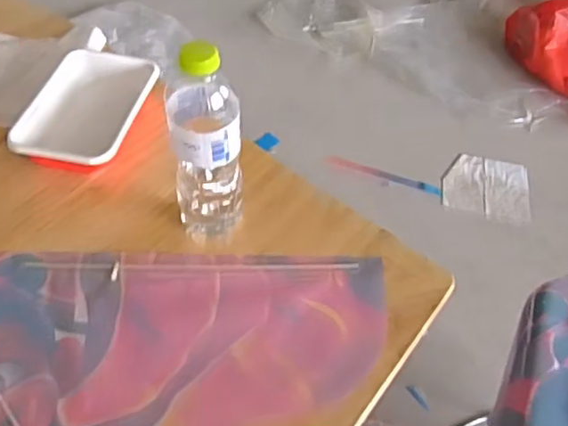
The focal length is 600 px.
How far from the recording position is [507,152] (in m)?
1.54

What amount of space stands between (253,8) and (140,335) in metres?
1.41

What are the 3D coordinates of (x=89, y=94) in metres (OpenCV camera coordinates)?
(-0.234, -0.148, 0.761)

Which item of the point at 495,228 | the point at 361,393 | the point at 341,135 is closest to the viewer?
the point at 361,393

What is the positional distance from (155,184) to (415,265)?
1.003 feet

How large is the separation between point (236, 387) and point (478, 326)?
839 mm

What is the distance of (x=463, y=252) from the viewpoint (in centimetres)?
133.5

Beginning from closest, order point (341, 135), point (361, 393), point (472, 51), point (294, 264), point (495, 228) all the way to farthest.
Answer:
1. point (361, 393)
2. point (294, 264)
3. point (495, 228)
4. point (341, 135)
5. point (472, 51)

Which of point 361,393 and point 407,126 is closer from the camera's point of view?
point 361,393

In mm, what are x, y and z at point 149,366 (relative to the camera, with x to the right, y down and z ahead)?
(-119, 136, 593)

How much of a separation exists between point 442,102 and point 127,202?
1.19 m

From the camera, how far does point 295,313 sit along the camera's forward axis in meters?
0.63

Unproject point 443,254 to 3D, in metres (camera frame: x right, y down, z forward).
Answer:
(0.357, 0.091, 1.333)

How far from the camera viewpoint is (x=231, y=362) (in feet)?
1.95

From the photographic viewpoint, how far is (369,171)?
144.2cm

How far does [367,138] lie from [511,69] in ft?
1.64

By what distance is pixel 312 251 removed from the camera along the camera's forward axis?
27.15 inches

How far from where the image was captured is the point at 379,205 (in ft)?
4.54

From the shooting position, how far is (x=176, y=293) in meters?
0.64

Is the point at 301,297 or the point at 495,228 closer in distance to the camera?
the point at 301,297

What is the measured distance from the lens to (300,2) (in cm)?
182.4

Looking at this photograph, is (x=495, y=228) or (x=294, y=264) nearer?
(x=294, y=264)

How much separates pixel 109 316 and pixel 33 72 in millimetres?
371
